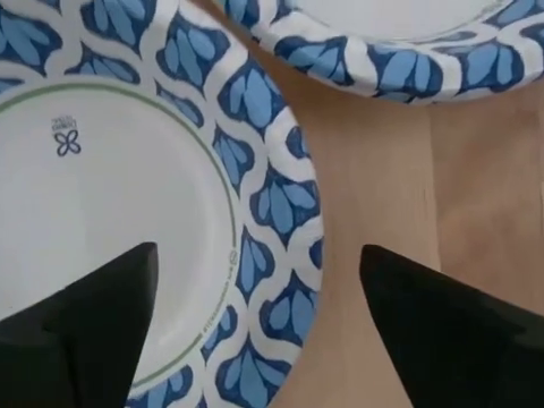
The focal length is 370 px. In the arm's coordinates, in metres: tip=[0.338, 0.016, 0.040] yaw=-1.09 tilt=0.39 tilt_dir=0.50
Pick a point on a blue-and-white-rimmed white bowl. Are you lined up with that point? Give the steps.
Blue-and-white-rimmed white bowl: at (100, 109)
Where the gripper would land: (261, 260)
Gap right in the image ≈ -0.067 m
Gap up in the image ≈ 0.061 m
Image right, in the arm's axes = (cos(yaw), sin(yaw)) = (cos(-1.09), sin(-1.09)) = (0.462, -0.887)
Image up, in the arm's axes = (-sin(yaw), cos(yaw)) = (0.887, 0.462)
Move = gap right · image right + gap up · image up = -0.067 · (0.462, -0.887) + 0.061 · (0.887, 0.462) = (0.023, 0.088) m
Target = tip + move = (0.338, 0.016) + (0.023, 0.088) = (0.361, 0.104) m
Distance to move = √(0.023² + 0.088²) = 0.091 m
Lined up (within 0.02 m)? 0.091 ≥ 0.02, so no
